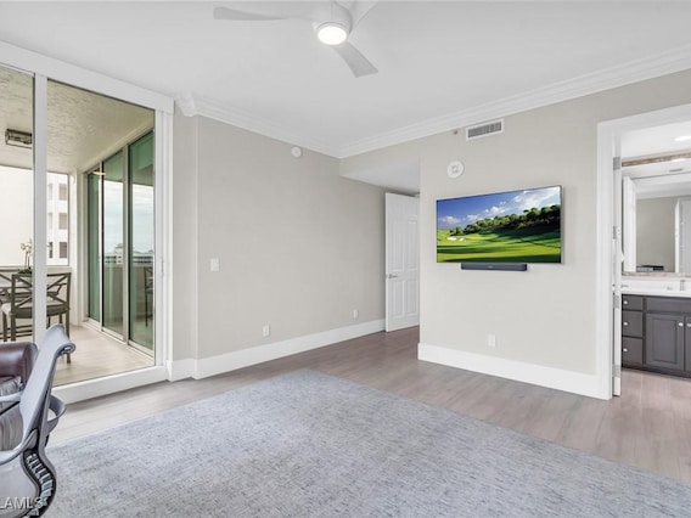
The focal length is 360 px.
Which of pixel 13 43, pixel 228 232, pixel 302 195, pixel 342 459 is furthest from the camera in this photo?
pixel 302 195

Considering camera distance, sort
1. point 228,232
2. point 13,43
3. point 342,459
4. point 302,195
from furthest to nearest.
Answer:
point 302,195 → point 228,232 → point 13,43 → point 342,459

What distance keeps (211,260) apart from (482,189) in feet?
9.82

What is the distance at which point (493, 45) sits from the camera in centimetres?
272

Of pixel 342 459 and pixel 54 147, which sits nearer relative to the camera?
pixel 342 459

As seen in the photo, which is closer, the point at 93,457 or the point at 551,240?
the point at 93,457

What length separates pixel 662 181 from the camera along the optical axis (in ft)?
14.5

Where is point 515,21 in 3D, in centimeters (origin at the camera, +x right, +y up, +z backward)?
(114, 160, -243)

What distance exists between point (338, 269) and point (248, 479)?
349 centimetres

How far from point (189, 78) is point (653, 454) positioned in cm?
452

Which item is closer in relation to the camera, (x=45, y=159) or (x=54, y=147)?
(x=45, y=159)

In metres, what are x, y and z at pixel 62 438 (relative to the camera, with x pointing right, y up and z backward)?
(-1.93, -1.23, -2.50)

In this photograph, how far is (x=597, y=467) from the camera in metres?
2.13

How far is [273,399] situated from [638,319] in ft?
12.8

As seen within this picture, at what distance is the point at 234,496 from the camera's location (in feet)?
6.25

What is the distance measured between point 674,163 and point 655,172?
23cm

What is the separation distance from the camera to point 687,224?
4229mm

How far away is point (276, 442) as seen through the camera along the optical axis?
2443mm

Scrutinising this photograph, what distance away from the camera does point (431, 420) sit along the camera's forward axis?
2.76m

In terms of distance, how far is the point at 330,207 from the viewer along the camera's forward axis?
17.0 ft

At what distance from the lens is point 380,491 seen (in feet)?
6.34

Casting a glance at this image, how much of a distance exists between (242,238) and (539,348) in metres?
3.31

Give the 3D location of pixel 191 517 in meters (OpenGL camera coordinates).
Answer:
(-0.74, -1.24, -1.75)
